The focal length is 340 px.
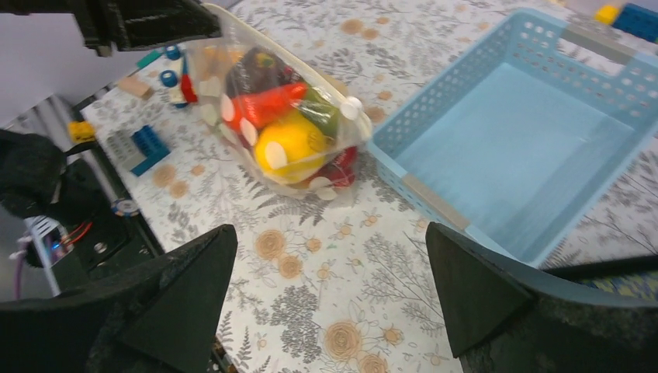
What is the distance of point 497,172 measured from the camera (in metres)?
0.42

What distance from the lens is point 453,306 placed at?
0.385ft

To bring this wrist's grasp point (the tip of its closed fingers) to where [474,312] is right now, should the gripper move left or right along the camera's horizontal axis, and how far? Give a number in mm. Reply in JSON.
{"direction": "right", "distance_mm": 43}

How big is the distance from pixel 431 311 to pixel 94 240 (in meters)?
0.46

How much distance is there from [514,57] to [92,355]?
0.56 meters

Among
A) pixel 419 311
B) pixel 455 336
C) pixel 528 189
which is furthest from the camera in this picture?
pixel 528 189

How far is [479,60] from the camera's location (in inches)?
17.54

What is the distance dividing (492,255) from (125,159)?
1.746ft

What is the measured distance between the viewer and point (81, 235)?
47.6cm

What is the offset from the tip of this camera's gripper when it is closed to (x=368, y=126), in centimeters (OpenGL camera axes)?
(2.9, 6.8, -11.1)

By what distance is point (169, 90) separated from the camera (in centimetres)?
53.2

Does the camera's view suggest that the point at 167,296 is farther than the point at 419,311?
No

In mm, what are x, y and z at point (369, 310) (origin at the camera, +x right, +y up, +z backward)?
(42, -135, -376)

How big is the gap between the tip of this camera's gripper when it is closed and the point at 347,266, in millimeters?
264

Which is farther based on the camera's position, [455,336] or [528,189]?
[528,189]

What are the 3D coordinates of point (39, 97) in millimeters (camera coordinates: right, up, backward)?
(-563, 179, -639)

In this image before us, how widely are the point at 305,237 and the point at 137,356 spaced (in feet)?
1.16

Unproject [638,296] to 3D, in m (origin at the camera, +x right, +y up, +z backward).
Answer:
(0.275, -0.095, -0.298)

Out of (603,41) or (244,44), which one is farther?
(603,41)

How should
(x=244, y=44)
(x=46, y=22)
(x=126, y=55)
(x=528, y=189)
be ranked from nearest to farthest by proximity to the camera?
(x=244, y=44), (x=528, y=189), (x=46, y=22), (x=126, y=55)

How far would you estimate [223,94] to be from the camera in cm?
33.8

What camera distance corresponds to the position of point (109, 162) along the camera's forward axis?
0.55 m

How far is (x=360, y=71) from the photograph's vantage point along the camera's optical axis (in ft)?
1.78

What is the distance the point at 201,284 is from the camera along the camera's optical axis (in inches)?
4.38

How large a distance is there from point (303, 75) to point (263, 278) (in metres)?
0.26

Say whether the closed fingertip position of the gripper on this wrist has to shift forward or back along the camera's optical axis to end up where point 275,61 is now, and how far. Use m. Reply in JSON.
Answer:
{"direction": "forward", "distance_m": 0.135}

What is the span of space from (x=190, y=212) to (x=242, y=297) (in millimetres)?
151
